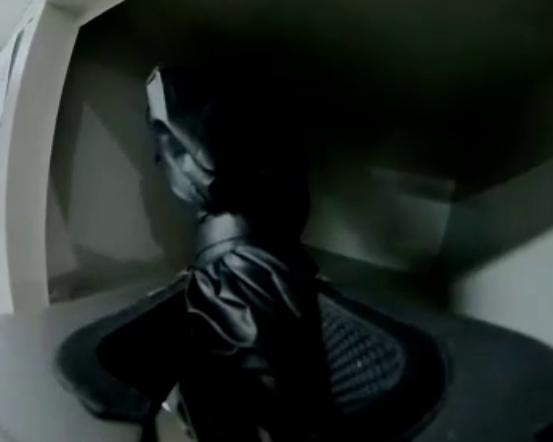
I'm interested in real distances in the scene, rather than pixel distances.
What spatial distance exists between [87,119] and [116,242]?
9.3cm

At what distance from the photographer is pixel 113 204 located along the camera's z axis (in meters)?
0.155

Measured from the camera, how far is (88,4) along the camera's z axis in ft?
0.224

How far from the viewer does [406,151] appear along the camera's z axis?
356 millimetres

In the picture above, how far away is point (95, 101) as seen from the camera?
0.388ft

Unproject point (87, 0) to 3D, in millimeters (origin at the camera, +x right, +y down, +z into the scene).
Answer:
(-94, -102, 66)

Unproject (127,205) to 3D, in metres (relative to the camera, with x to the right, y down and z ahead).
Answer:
(-0.112, -0.008, 0.166)

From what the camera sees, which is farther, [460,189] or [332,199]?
[332,199]

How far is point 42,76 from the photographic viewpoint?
85 millimetres

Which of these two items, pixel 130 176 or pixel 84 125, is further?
pixel 130 176

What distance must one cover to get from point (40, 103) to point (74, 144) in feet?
0.109

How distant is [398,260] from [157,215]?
374 millimetres

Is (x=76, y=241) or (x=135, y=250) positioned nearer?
(x=76, y=241)

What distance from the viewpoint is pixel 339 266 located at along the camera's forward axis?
0.413m

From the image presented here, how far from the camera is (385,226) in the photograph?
397 millimetres

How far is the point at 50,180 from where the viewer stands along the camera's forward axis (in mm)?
112

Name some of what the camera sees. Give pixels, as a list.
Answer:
- folded black umbrella (236, 308)

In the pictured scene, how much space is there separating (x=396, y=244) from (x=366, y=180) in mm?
120
